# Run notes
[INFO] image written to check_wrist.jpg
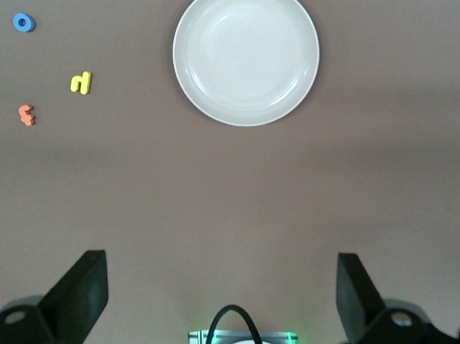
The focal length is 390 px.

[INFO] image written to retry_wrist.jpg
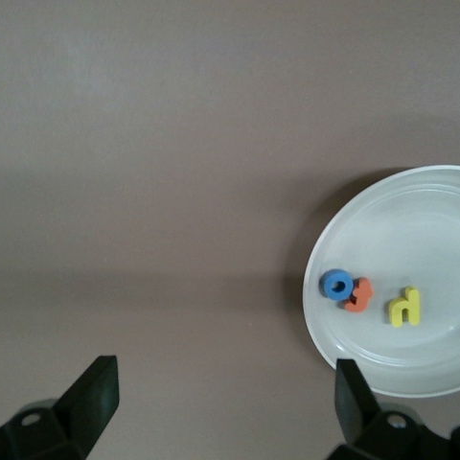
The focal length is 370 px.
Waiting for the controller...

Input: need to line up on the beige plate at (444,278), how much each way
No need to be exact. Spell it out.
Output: right by seventeen centimetres, up by zero centimetres
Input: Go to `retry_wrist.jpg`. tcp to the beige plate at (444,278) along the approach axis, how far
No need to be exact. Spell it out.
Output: fifteen centimetres
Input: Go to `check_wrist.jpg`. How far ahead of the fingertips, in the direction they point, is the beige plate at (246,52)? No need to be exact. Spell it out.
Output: forty centimetres
